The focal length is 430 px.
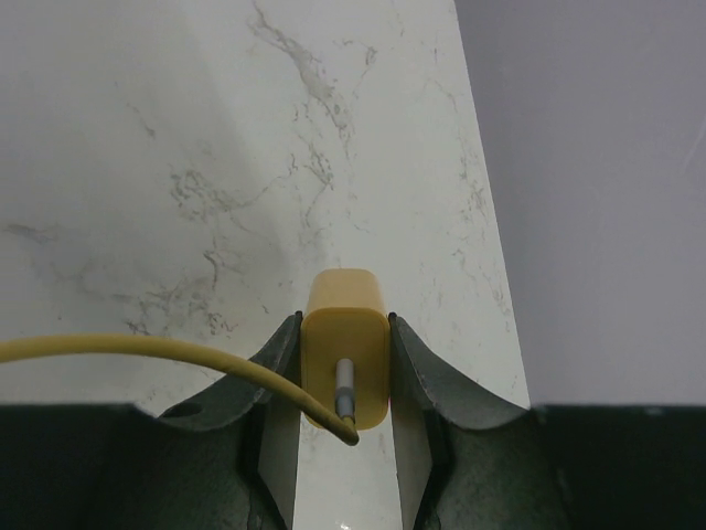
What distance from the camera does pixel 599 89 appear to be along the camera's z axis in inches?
12.76

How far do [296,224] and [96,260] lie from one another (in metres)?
0.08

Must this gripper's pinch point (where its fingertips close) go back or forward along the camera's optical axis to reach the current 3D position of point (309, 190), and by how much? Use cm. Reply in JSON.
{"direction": "forward", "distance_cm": 5.2}

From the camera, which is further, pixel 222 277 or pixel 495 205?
pixel 495 205

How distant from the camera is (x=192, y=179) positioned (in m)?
0.16

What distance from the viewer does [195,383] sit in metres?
0.16

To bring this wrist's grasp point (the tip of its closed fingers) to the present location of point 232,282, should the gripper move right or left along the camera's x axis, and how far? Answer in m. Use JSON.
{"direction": "left", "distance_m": 0.045}

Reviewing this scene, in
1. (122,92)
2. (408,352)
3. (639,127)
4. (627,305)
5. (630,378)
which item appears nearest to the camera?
(408,352)

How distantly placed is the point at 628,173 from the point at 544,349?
0.21m

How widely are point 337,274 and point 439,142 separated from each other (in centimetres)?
16.4

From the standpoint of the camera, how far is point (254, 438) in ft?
0.20

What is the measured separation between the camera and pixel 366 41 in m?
0.23

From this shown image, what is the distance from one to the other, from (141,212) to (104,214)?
12 millimetres

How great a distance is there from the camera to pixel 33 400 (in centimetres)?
12.3

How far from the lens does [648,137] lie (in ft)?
1.05

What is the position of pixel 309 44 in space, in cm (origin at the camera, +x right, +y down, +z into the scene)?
(-1.9, -10.2, 19.8)

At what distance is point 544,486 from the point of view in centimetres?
3.2

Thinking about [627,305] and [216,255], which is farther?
[627,305]

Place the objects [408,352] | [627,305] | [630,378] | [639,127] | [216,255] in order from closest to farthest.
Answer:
[408,352], [216,255], [639,127], [627,305], [630,378]

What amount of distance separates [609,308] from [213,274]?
0.39 meters

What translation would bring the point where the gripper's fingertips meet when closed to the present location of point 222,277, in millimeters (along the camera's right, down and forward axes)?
(-48, -16, 19)

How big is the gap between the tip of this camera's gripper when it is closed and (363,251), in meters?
0.09

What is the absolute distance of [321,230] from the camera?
208mm

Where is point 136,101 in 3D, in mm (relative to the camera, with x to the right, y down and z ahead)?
(-71, -55, 141)

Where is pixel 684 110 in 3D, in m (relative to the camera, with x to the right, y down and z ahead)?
(0.236, -0.109, 0.302)

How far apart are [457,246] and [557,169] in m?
0.14

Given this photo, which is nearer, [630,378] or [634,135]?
[634,135]
